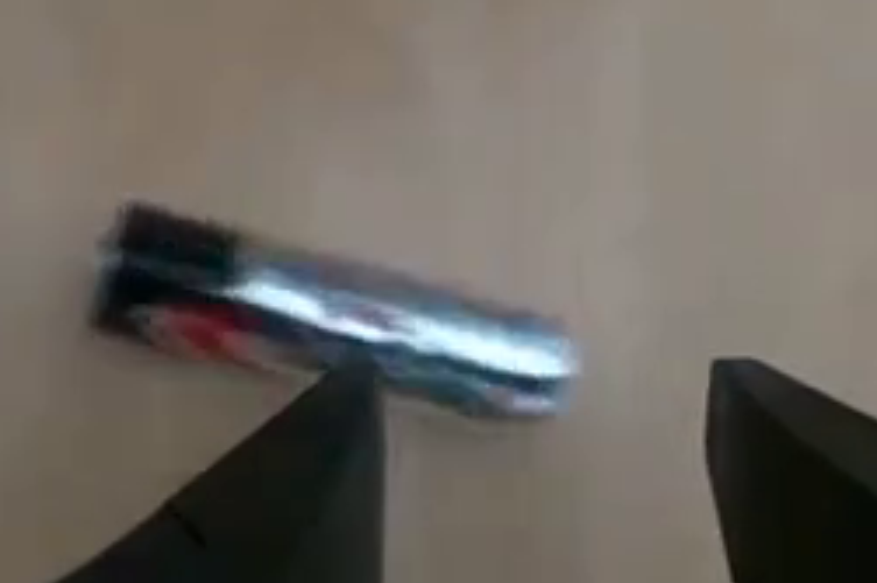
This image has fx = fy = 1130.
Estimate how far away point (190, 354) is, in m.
0.115
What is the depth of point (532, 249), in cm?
12.8
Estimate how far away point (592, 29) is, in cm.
13.5
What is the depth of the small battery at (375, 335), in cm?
12.2
